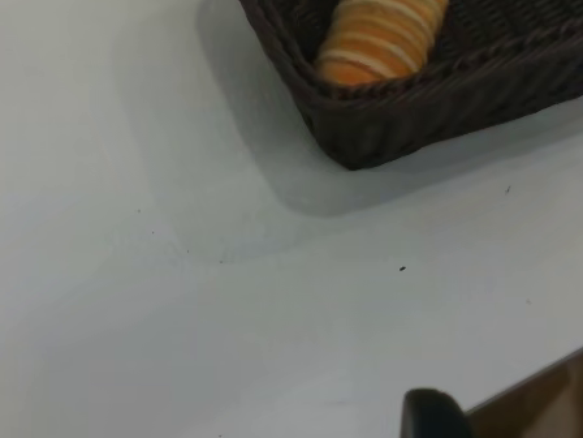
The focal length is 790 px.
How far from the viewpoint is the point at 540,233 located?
0.48m

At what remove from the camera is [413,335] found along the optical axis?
446 millimetres

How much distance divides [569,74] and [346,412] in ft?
0.76

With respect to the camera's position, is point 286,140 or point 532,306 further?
point 286,140

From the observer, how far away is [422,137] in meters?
0.47

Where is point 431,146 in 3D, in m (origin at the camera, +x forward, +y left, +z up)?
(0.509, -0.088, 0.045)

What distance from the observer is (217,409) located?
0.42 m

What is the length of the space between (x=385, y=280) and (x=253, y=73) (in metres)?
0.17

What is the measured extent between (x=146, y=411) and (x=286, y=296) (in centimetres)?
10.2

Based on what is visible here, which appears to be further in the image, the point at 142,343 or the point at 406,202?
the point at 406,202

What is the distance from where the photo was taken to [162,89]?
20.68 inches

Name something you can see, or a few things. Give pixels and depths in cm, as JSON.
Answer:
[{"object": "basket", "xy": [449, 86], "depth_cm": 40.8}, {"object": "table", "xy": [99, 334], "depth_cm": 44.1}]

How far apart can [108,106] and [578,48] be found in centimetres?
28.1

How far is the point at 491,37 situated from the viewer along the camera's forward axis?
1.776ft

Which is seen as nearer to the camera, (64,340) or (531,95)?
(64,340)

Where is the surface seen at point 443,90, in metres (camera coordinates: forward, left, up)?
(0.408, -0.076, 0.064)

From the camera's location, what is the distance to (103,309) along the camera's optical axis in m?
0.45

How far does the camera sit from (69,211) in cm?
47.9
